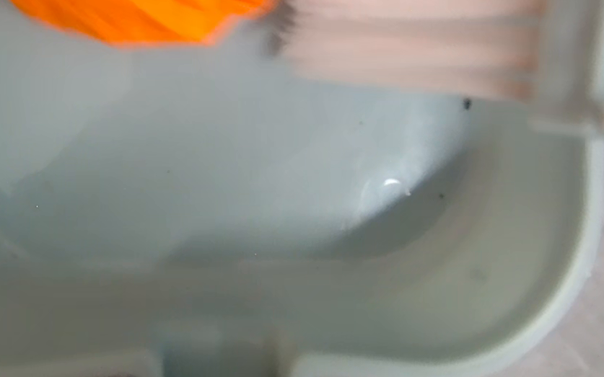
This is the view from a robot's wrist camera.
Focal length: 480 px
(1) For pixel [320, 162] and pixel [600, 301], whose distance to the camera is larger?
Solution: Pixel [600, 301]
(2) What depth does the camera see pixel [83, 88] at? (Unit: cm) A rough figure will do.
Solution: Roughly 9 cm
(3) Estimate how far from the lens pixel [342, 86] is. (Unit: cm) A rough figure will do.
Solution: Roughly 10 cm
(4) Which is farther away in this picture, pixel [533, 352] or pixel [142, 56]?
Solution: Pixel [533, 352]
